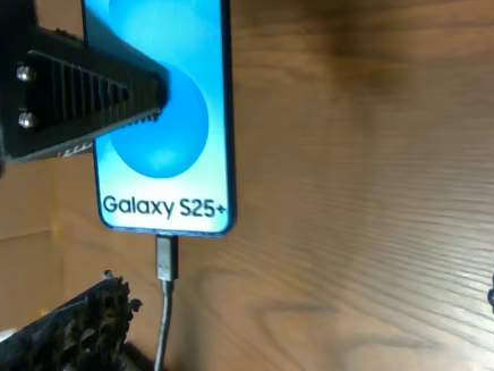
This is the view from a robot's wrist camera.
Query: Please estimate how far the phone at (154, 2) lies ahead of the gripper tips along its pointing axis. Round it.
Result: around 0.10 m
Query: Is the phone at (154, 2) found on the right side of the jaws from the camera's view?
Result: no
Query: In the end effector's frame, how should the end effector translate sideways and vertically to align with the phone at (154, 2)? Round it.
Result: left by 0.06 m and up by 0.07 m
